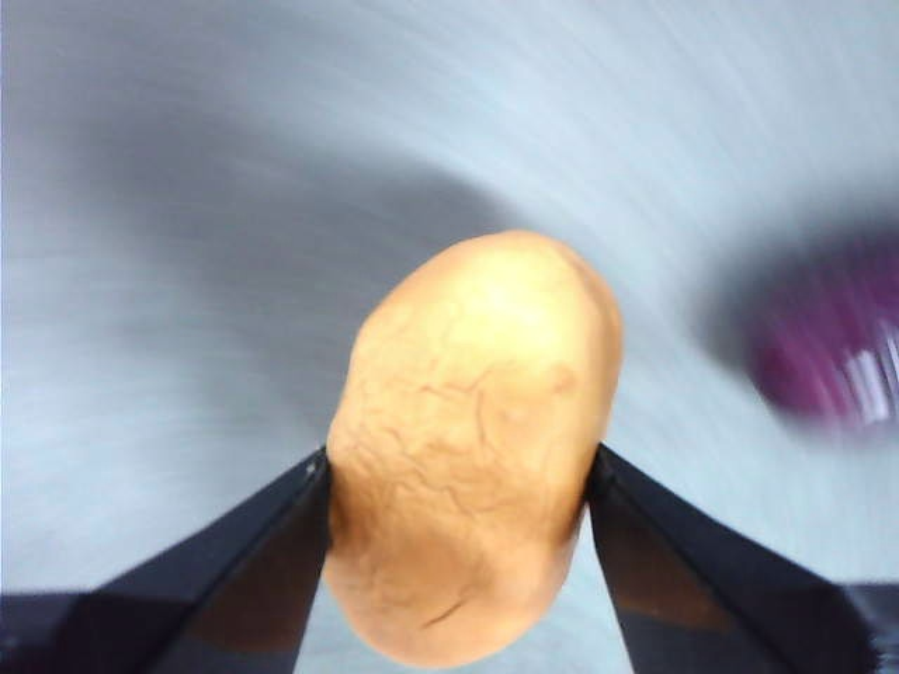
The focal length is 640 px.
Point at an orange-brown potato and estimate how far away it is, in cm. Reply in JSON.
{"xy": [469, 421], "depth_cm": 10.7}
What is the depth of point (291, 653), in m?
0.106
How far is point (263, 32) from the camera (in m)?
0.200
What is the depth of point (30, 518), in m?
0.233
